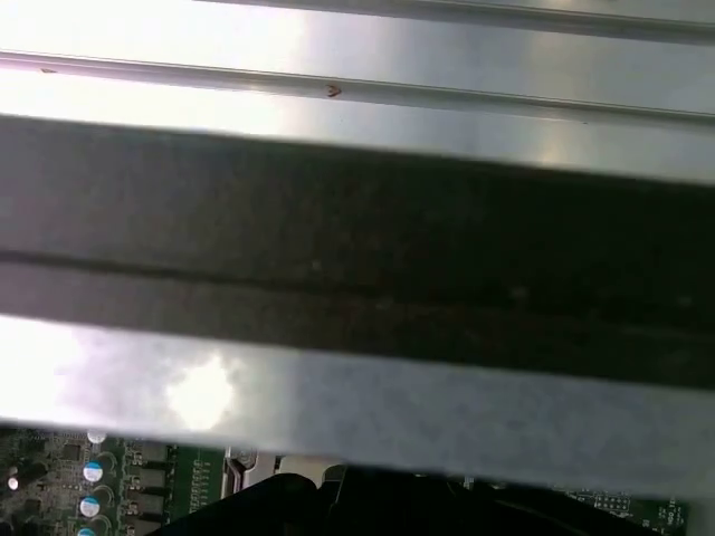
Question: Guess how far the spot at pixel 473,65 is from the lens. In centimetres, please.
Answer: 20.0 cm

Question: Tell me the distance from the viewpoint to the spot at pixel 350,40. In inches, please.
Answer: 7.9 in

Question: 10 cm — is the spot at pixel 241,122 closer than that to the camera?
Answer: no

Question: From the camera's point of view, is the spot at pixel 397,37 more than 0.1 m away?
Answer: yes

